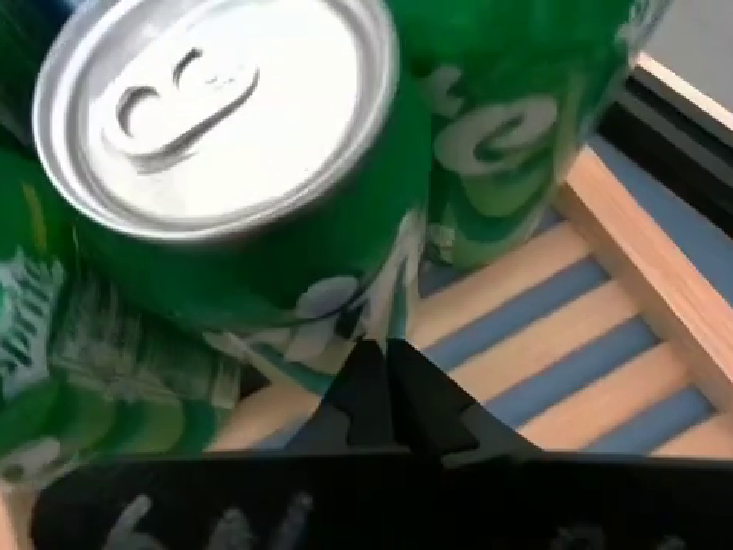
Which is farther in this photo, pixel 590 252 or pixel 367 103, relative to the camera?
pixel 590 252

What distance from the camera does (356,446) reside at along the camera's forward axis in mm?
62

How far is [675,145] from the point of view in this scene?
195 millimetres

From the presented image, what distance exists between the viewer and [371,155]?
0.072 m

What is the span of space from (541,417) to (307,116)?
142mm

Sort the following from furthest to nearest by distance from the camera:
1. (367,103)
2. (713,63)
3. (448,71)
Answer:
(713,63) → (448,71) → (367,103)

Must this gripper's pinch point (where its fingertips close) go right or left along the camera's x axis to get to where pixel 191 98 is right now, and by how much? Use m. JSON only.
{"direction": "left", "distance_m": 0.031}

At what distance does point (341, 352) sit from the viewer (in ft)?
0.353

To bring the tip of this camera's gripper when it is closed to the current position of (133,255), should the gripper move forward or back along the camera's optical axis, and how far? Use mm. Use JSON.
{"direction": "back", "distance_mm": 36}

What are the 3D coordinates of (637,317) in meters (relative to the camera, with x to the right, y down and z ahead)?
(0.097, 0.015, 0.183)

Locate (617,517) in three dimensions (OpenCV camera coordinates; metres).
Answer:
(0.019, 0.018, 0.038)

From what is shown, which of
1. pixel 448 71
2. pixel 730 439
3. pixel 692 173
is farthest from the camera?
pixel 692 173

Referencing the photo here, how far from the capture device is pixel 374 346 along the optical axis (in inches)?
3.94

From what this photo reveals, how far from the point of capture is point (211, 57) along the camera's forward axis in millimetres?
75

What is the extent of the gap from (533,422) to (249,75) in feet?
0.484

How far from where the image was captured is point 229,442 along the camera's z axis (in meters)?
0.172

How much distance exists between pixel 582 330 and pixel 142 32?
16.5 cm

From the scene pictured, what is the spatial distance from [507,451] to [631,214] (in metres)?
0.148

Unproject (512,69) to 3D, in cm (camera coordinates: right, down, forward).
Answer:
(2.6, -3.7, 9.2)

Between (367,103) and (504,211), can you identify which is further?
(504,211)

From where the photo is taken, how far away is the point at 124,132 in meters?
0.071

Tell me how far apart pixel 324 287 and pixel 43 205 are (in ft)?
0.162

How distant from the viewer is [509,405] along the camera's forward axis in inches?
6.87

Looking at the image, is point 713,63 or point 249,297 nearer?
point 249,297

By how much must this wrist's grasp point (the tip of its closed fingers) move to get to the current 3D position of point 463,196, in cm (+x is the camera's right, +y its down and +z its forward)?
(2.0, -3.9, 2.0)

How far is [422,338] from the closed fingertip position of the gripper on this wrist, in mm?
76

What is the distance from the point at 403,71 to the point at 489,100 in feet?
0.079
